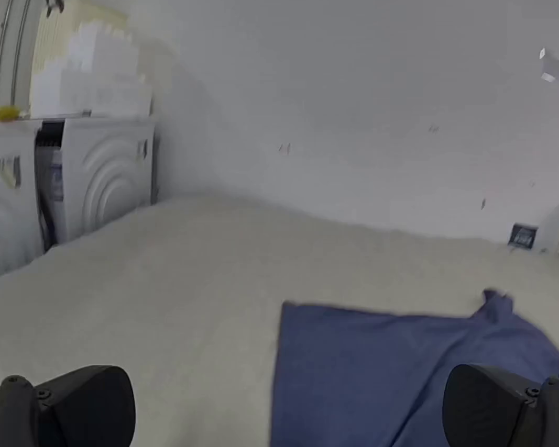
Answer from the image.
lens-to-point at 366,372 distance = 0.424 m
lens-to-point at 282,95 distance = 1.237 m
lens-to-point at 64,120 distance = 0.711 m
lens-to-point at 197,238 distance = 0.842 m
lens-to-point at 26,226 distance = 0.630 m
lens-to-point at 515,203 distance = 1.184 m
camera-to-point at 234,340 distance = 0.471 m
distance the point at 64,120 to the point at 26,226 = 0.331 m
